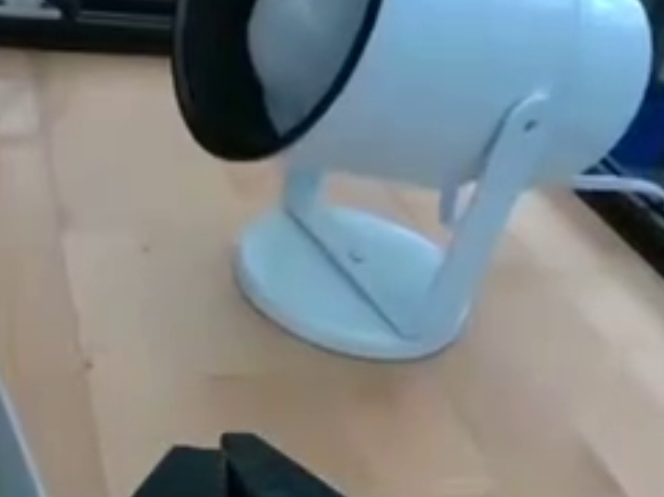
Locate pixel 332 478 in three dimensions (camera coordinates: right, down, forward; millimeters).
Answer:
(-1, 80, 313)

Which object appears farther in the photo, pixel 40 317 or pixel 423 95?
pixel 40 317

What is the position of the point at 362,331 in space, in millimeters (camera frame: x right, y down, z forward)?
(10, 34, 375)

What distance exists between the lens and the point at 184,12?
341mm

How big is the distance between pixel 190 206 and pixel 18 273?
0.345 ft

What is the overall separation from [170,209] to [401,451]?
0.17 m

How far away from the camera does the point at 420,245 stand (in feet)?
1.43

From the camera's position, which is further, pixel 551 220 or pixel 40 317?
pixel 551 220

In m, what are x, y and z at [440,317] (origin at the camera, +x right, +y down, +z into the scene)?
(0.040, 0.028, 0.371)

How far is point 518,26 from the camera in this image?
0.30 metres

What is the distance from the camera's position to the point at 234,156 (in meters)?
0.31

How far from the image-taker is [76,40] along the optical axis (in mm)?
561

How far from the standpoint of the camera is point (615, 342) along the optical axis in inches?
17.08

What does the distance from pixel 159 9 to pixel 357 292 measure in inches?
12.03

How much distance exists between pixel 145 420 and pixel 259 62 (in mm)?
136

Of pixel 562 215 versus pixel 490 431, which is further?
pixel 562 215

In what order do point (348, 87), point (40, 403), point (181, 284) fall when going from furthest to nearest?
point (181, 284)
point (40, 403)
point (348, 87)

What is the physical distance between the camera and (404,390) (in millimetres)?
365

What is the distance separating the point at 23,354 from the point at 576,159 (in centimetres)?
21.8

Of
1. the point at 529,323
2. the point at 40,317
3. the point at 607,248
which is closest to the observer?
the point at 40,317

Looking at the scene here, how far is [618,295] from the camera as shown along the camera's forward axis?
47.0 centimetres

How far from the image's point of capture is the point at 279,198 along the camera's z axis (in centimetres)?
46.7

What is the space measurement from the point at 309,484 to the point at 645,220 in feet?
1.49
